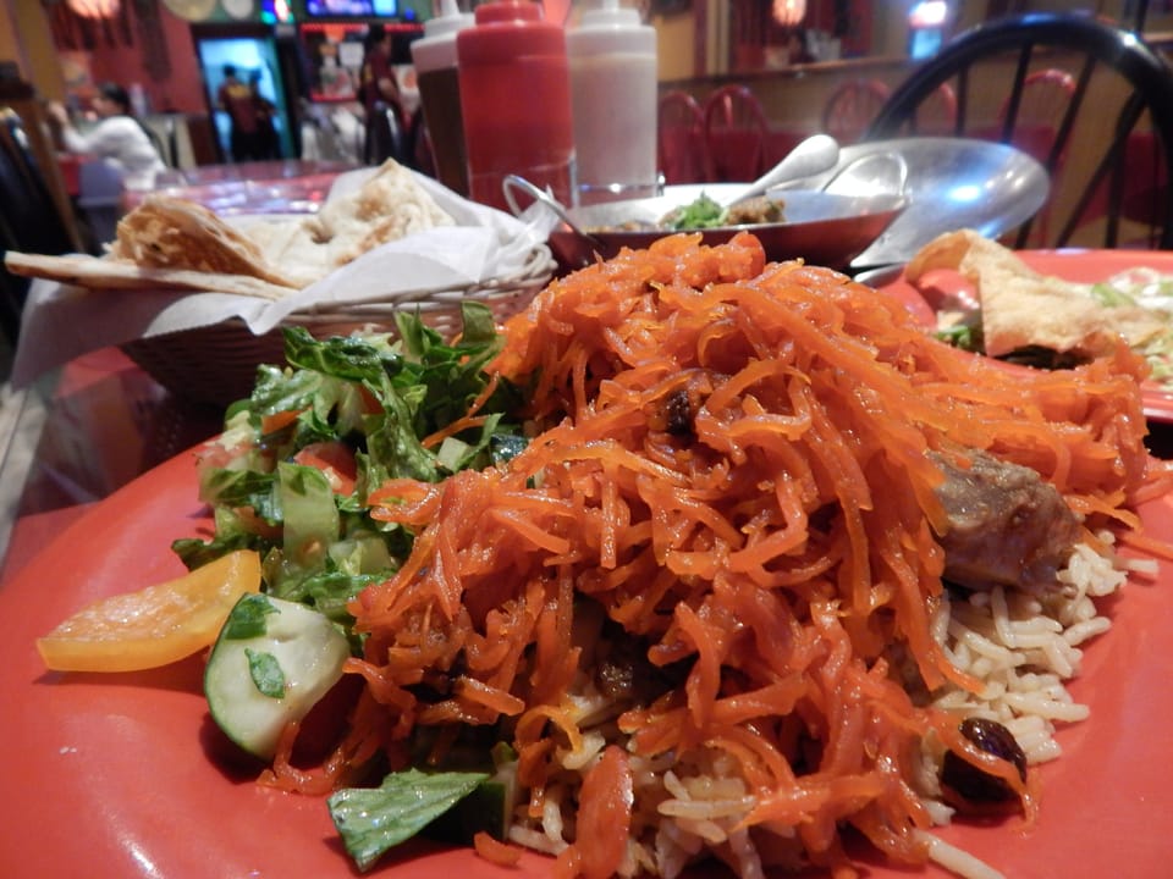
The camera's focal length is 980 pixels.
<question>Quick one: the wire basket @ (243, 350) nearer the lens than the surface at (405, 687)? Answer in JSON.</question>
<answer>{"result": false}</answer>
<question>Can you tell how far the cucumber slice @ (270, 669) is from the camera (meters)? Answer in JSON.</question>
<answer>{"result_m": 0.255}</answer>
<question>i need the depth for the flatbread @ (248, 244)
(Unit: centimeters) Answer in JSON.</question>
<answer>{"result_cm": 45.0}</answer>
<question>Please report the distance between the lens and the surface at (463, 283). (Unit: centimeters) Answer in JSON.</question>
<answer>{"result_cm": 41.7}</answer>
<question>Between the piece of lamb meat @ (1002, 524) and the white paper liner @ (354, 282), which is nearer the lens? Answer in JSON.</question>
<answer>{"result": "piece of lamb meat"}</answer>
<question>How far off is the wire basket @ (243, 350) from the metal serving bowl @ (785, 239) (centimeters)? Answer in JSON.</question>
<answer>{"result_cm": 24.5}</answer>
